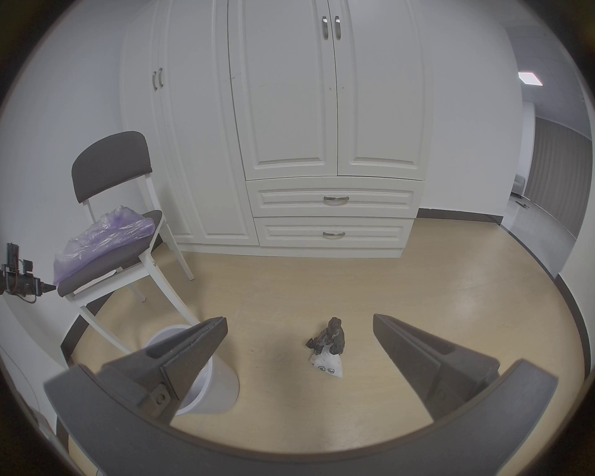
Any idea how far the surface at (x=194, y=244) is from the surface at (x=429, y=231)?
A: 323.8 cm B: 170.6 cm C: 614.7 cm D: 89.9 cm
B
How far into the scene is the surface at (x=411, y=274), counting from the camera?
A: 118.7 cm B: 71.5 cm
B
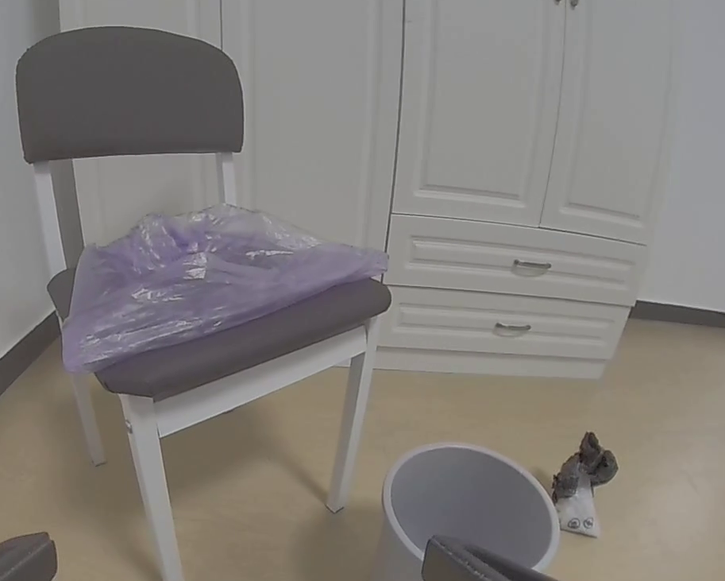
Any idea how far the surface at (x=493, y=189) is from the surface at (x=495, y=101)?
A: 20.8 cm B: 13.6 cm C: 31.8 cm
A
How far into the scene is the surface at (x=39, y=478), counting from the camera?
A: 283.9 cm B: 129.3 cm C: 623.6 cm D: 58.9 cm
D
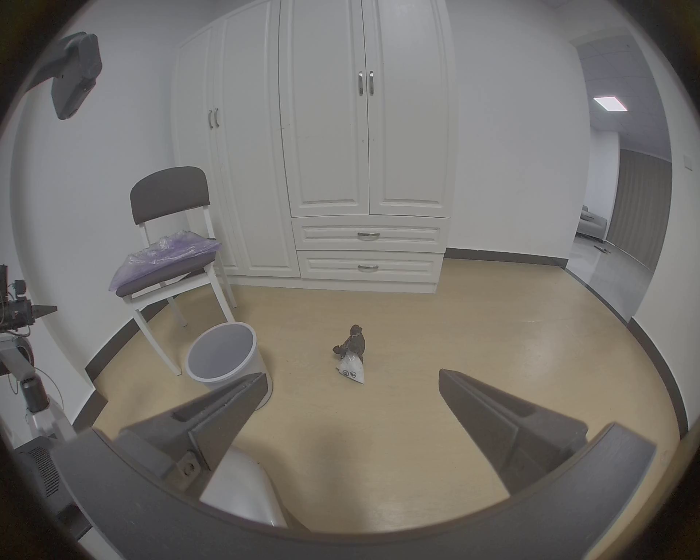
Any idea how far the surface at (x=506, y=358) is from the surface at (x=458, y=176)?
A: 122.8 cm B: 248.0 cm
A
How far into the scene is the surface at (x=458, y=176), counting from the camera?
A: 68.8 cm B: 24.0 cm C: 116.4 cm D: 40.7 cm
C
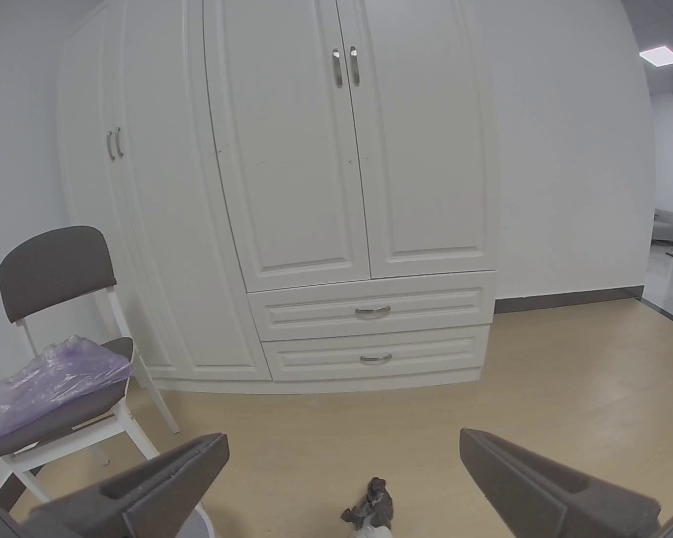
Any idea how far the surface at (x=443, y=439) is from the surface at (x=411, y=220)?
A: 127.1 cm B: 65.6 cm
B
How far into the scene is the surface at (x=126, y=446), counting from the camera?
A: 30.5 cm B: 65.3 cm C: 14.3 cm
B
